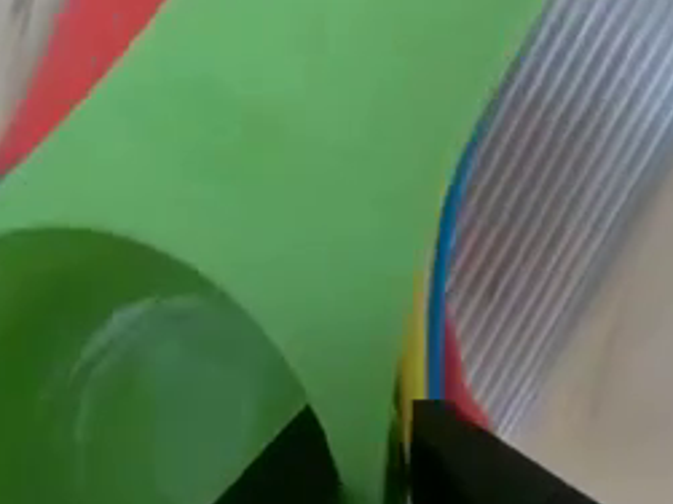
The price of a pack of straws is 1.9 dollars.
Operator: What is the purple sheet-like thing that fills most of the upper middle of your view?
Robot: It's light green, not purple.
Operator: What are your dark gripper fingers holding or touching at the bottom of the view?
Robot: They seem to be on either side of the edges of a stack of thin coloured layers, though it's hard to tell if they are touching it.
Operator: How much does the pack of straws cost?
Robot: 1.9 dollars
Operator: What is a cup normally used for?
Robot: A cup is normally used for holding or measuring liquids and other ingredients.
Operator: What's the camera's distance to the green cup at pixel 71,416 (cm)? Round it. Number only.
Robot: 14
